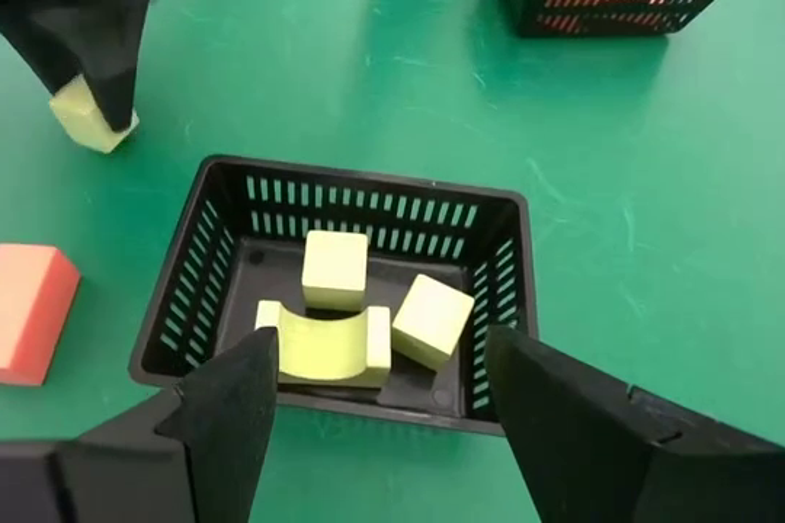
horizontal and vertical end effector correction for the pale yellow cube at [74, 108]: 6 in to the left, then 2 in up
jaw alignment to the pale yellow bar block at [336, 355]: 0 in to the left, then 2 in down
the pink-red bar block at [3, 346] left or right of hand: left
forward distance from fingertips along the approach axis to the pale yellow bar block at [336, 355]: 4 in
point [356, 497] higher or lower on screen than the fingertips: lower
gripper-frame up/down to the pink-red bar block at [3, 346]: 2 in down
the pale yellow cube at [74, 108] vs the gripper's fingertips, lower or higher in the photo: higher
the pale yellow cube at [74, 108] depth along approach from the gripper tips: 7 in
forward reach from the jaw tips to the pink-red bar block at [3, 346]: 3 in
